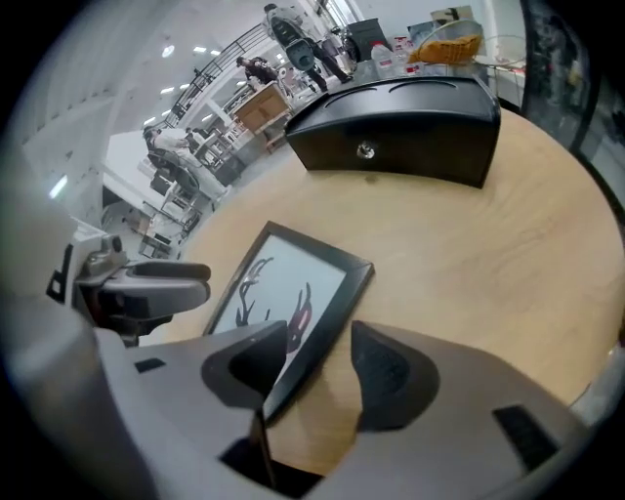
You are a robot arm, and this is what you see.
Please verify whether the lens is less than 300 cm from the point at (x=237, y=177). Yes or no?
Yes
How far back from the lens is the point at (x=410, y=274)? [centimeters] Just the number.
9.9
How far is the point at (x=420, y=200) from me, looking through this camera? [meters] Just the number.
0.118
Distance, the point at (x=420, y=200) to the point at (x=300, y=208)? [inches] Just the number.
5.6
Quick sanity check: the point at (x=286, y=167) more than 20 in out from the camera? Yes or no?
No
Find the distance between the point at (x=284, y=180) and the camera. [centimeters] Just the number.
25.4
